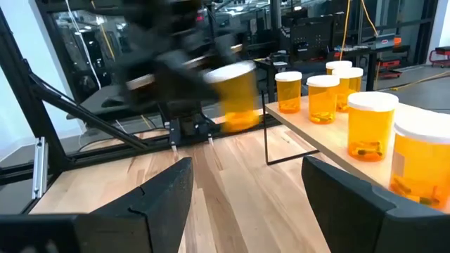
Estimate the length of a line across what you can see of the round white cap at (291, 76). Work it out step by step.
Real span ~ 4.6 cm
Opposite edges: (275, 76), (301, 76)
Apparent span = 301 - 275 = 26 px
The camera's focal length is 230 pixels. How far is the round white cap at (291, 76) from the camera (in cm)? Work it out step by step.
Depth = focal length * real span / apparent span = 230 * 4.6 / 26 = 40.7 cm
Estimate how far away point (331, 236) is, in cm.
8.2
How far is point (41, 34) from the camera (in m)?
2.88
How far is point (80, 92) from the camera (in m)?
3.38
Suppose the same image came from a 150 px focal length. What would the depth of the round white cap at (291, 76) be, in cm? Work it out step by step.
Depth = focal length * real span / apparent span = 150 * 4.6 / 26 = 26.5 cm
